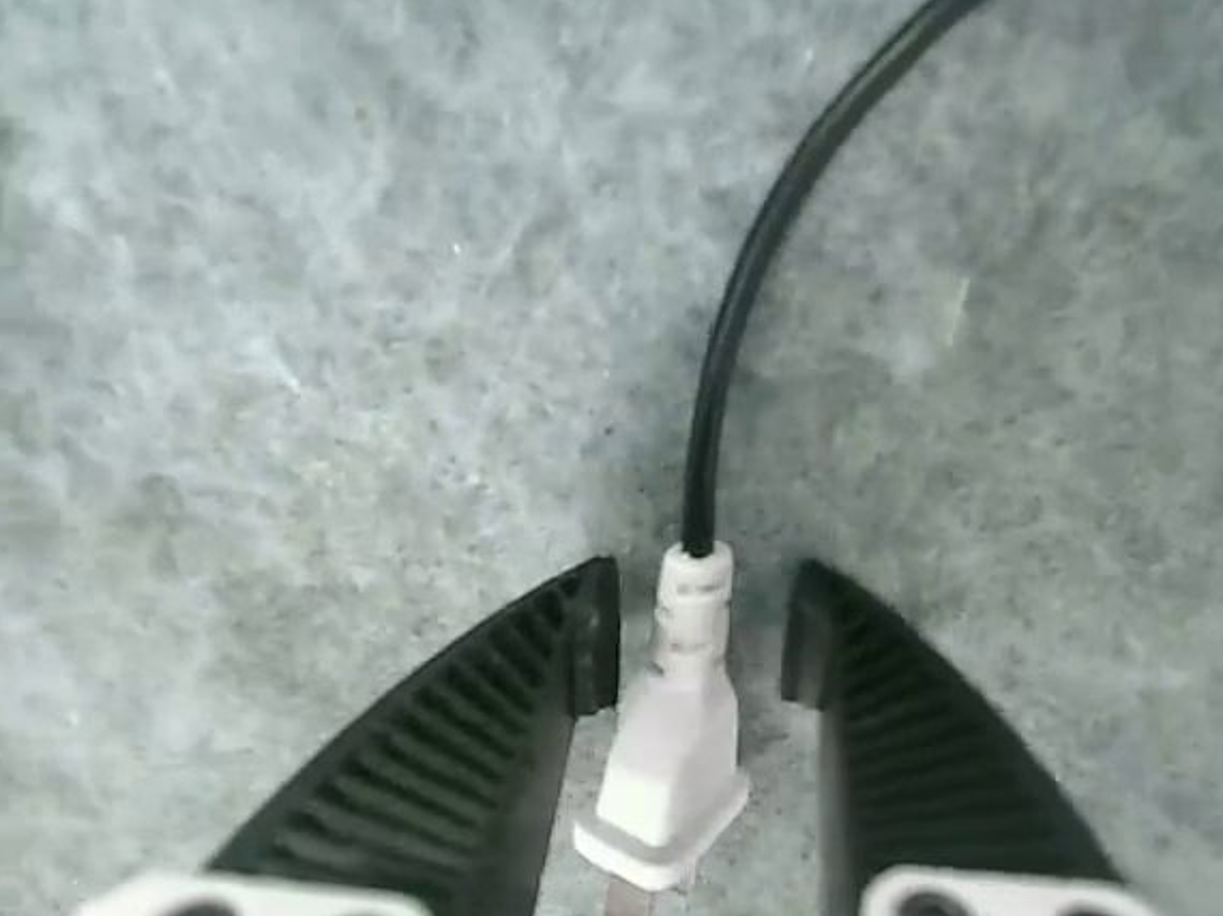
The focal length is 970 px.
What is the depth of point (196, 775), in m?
0.140
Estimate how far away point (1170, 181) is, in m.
0.100
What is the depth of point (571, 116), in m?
0.099
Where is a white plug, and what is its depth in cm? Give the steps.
Location: (674, 790)
Edge pixels: (617, 725), (736, 764)
Size in pixels = sqrt((736 - 617)**2 + (764 - 725)**2) = 125 px
Physical size ~ 1.6 cm
Depth = focal length * physical size / size in pixels = 970 * 1.6 / 125 = 12.4 cm
